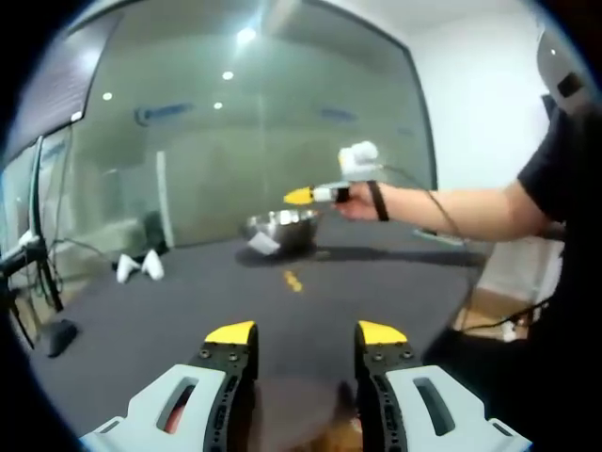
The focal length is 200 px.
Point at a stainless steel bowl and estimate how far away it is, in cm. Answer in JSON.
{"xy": [280, 233], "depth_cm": 40.4}
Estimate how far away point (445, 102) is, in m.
1.23
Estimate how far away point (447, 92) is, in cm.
116.9
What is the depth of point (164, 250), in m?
0.60
